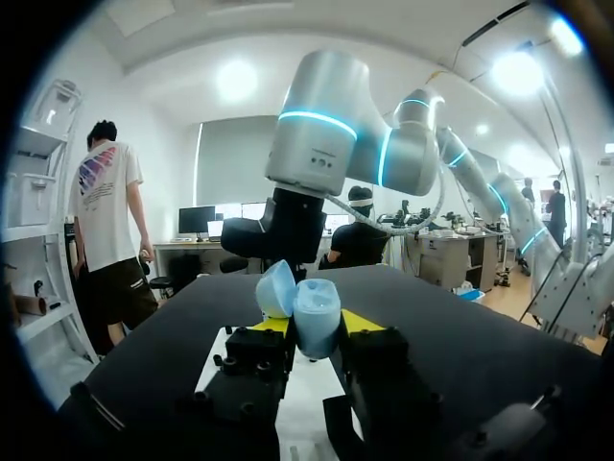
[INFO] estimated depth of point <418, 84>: 1639 millimetres.
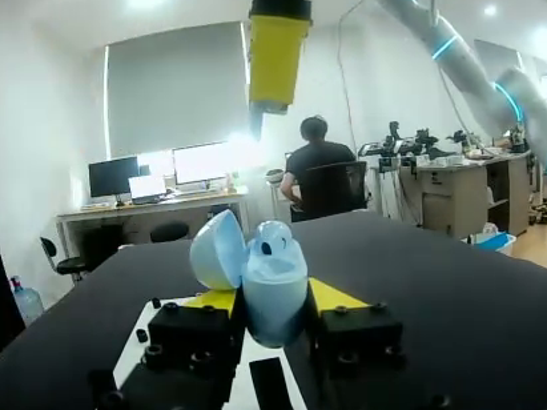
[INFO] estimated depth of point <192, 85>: 2530 millimetres.
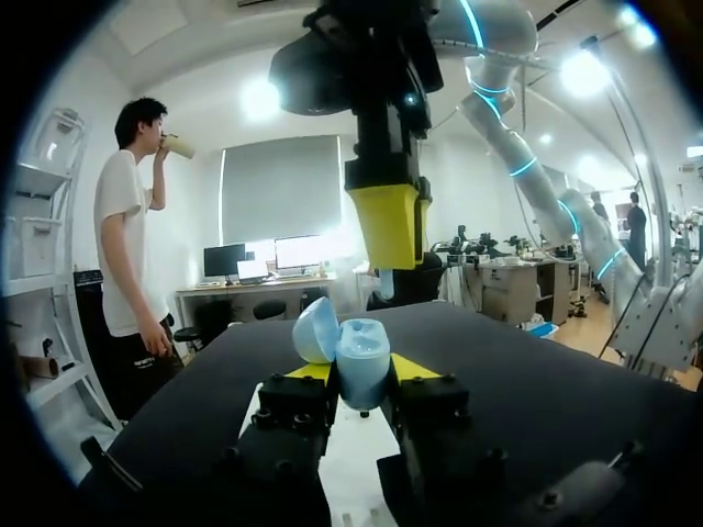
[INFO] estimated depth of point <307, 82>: 102 millimetres.
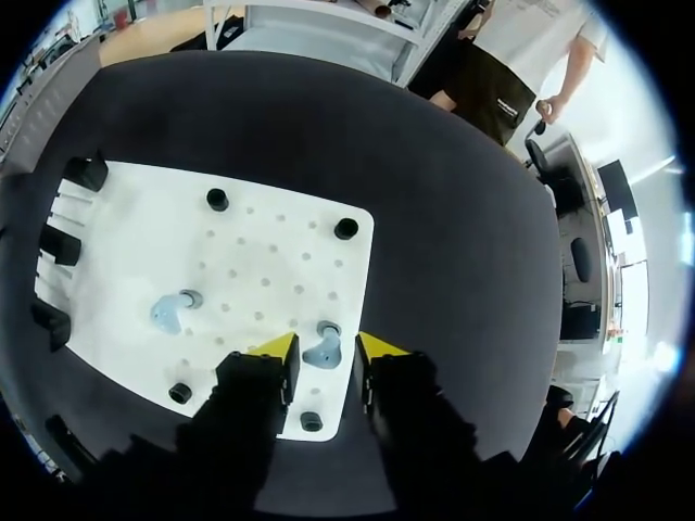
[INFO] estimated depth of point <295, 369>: 97 millimetres.
